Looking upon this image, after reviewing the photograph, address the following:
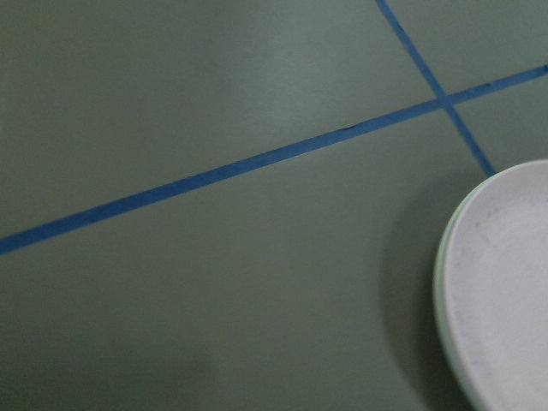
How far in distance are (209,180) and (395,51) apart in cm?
20.1

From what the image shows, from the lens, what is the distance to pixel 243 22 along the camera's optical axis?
0.330 m

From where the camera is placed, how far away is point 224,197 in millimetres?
280

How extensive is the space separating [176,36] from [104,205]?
148mm

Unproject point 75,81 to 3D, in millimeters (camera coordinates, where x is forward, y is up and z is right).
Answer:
(289, 92, -145)

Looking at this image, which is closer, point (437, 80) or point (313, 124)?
point (313, 124)

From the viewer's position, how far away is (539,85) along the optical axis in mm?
359

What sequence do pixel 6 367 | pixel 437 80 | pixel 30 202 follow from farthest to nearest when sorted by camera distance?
pixel 437 80
pixel 30 202
pixel 6 367

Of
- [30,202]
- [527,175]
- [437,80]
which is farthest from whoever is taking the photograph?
[437,80]

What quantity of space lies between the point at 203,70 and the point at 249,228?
0.430ft

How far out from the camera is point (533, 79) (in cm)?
36.1

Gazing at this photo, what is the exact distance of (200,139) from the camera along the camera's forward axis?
291 millimetres

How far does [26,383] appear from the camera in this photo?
227 millimetres

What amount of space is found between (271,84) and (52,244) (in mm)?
195

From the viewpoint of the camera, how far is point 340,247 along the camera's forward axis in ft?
0.926

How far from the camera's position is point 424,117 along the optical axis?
328mm

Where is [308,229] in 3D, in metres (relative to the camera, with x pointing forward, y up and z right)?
(0.283, -0.015, 0.024)

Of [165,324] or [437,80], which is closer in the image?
[165,324]

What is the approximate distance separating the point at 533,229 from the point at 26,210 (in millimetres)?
356

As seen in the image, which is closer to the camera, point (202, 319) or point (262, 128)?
point (202, 319)

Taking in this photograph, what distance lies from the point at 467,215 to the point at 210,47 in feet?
0.757

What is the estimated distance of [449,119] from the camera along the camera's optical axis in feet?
1.087

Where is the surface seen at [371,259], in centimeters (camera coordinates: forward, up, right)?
(28.2, -3.6, 6.8)
